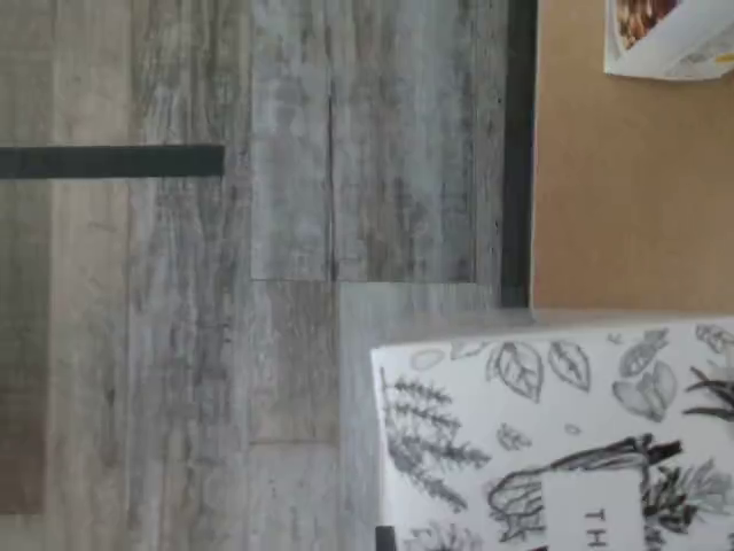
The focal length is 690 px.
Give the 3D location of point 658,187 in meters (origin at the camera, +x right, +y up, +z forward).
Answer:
(0.137, 0.049, 0.338)

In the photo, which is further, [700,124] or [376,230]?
[376,230]

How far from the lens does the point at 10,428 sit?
412 millimetres

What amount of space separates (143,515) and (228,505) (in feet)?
0.165

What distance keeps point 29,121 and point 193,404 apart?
0.641ft

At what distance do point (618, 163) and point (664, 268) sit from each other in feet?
0.182

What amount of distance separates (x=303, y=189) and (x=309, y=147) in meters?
0.026

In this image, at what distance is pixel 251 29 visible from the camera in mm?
415

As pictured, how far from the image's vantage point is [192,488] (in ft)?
1.345

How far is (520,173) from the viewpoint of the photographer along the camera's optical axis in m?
0.407

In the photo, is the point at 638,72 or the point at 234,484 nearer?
the point at 638,72

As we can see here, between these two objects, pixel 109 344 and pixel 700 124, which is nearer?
pixel 700 124

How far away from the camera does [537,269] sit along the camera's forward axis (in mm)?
339

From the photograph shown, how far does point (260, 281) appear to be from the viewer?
0.412m

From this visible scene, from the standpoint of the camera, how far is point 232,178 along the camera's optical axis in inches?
16.27

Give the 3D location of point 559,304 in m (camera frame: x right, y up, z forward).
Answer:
(0.089, -0.008, 0.339)

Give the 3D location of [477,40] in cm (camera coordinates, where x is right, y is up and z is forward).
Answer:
(6.0, 14.7, 41.5)

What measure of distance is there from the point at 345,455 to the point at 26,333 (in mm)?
202

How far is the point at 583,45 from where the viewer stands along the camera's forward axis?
0.339 m

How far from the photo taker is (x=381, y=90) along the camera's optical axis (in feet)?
1.359

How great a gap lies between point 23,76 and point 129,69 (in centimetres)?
6.4
